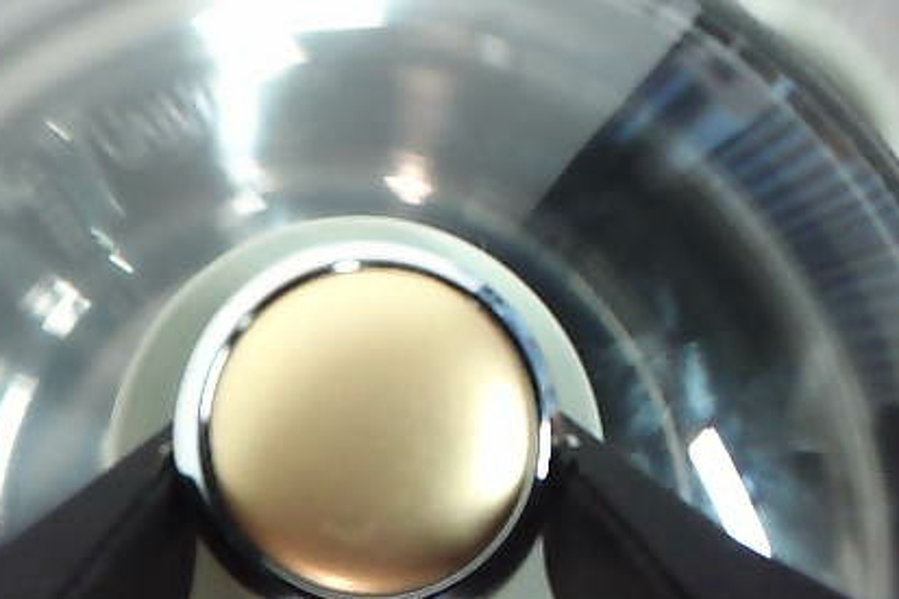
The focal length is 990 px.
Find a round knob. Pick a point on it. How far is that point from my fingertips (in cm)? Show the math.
Where the fingertips would meet: pixel (368, 444), depth ≈ 13.3 cm
Round knob: pixel (375, 397), depth ≈ 10.9 cm
Ahead = object depth - fingertip depth = 10.9 - 13.3 = -2.4 cm
Right of the fingertips ≈ 0.1 cm
Down from the fingertips ≈ -1.0 cm
Total distance = √(ahead² + right² + down²) = √((-2.4)² + 0.1² + (-1.0)²) = 2.6 cm
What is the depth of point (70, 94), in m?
0.185
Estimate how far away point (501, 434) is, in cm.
10.8
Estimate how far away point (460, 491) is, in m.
0.106
